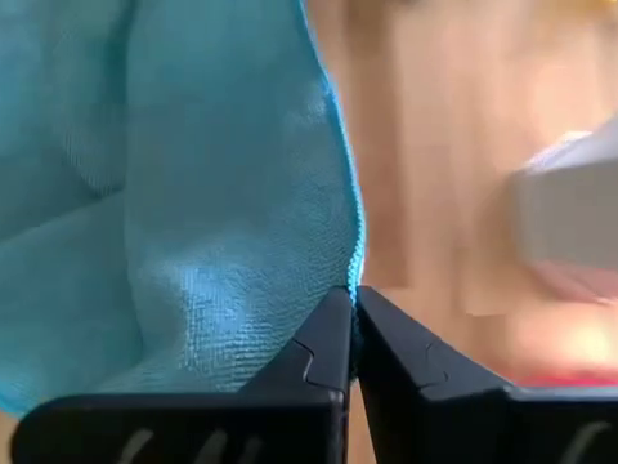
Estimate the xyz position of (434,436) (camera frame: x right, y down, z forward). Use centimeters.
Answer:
(1.6, 2.6, 5.3)

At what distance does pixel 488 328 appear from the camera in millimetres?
295

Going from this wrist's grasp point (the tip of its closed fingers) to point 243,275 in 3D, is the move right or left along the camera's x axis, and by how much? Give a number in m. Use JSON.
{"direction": "left", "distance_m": 0.033}

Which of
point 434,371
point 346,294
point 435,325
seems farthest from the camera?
point 435,325

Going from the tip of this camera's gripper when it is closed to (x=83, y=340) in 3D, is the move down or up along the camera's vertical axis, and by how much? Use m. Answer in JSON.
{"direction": "down", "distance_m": 0.031}

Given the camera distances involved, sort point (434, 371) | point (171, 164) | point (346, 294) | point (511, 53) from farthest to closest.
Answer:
1. point (511, 53)
2. point (171, 164)
3. point (346, 294)
4. point (434, 371)

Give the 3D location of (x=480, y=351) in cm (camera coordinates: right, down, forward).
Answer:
(12.0, 8.3, 28.9)

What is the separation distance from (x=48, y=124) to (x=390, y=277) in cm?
21.3

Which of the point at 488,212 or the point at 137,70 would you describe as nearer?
the point at 137,70

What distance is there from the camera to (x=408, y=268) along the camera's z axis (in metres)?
0.281

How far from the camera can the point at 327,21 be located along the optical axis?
29.4cm

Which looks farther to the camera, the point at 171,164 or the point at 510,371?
the point at 510,371

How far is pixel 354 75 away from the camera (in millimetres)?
294

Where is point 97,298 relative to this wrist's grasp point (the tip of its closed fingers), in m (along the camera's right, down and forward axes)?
(-0.111, 0.012, 0.087)

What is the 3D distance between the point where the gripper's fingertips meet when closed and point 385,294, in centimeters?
16.8

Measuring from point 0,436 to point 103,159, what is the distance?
137 mm

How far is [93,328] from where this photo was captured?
7.59 inches

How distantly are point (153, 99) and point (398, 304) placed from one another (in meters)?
0.188

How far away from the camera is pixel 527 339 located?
0.305 m

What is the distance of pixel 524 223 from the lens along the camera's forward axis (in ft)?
1.008

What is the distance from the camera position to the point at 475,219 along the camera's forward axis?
1.011 feet

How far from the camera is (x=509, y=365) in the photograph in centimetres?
29.5

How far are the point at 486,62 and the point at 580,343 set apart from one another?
0.237 metres

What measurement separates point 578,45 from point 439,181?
0.746 feet

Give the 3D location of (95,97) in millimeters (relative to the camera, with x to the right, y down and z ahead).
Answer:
(-109, -69, 214)

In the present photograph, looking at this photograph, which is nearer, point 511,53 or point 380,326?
point 380,326

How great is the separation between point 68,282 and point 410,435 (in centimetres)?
18.5
